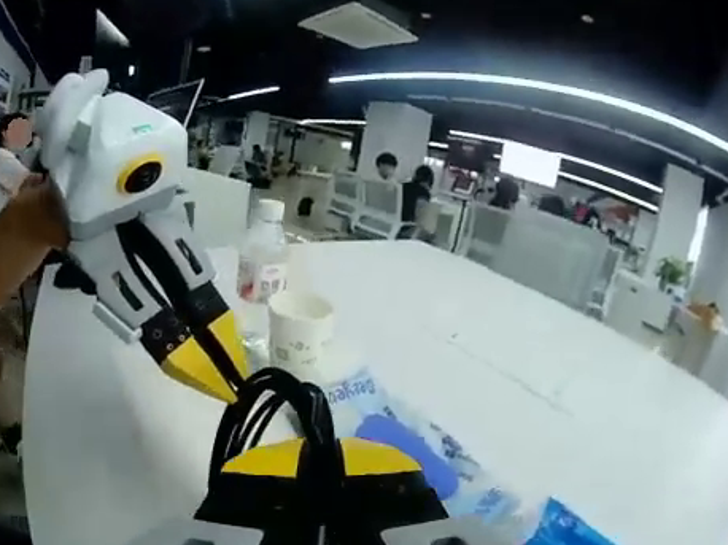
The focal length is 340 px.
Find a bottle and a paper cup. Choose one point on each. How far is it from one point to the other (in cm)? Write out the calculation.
Bottle: pixel (264, 248), depth ~ 36.8 cm
Paper cup: pixel (290, 344), depth ~ 33.5 cm
Difference in the image plane ~ 10.5 cm
Depth difference = 36.8 - 33.5 = 3.3 cm
Total distance = sqrt(difference in the image plane**2 + depth difference**2) = sqrt(10.5**2 + 3.3**2) = 11.0 cm
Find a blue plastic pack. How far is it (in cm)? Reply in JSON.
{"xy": [472, 498], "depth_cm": 21.9}
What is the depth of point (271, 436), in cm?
28.4
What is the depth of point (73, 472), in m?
0.19
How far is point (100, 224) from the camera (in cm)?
15.0
